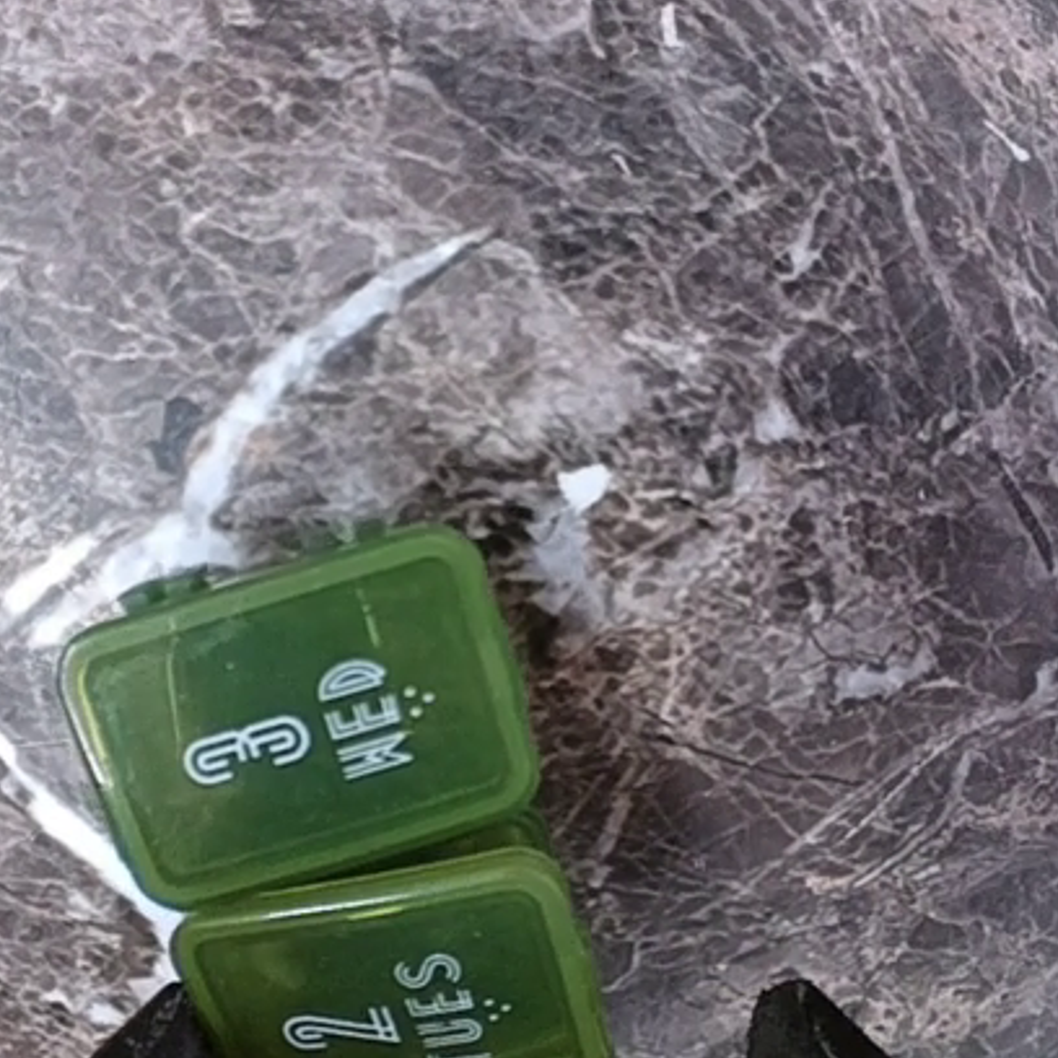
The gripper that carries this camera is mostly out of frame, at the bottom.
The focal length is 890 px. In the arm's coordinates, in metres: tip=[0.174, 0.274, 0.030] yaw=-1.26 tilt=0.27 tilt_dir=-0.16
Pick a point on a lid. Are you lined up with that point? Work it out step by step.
Lid: pixel (315, 717)
Where the gripper would land: (487, 1033)
Error right in the picture ~ -0.016 m
Error up in the picture ~ 0.043 m
Picture right, in the arm's axes = (cos(yaw), sin(yaw)) = (cos(-1.26), sin(-1.26)) = (0.306, -0.952)
Picture up, in the arm's axes = (-sin(yaw), cos(yaw)) = (0.952, 0.306)
Move = error right * picture right + error up * picture up = -0.016 * (0.306, -0.952) + 0.043 * (0.952, 0.306) = (0.036, 0.028) m
Goal = tip + move = (0.174, 0.274) + (0.036, 0.028) = (0.210, 0.302) m
Length of the move = sqrt(0.036**2 + 0.028**2) = 0.046 m
Lined up (within 0.02 m)? 0.046 >= 0.02, so no
